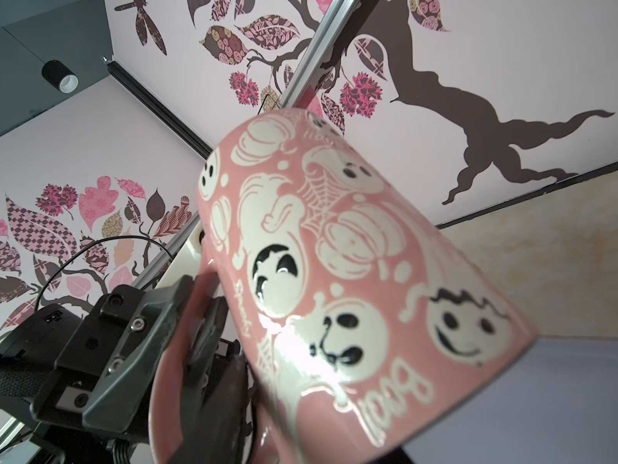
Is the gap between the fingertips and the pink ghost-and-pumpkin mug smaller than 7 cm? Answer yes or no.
Yes.
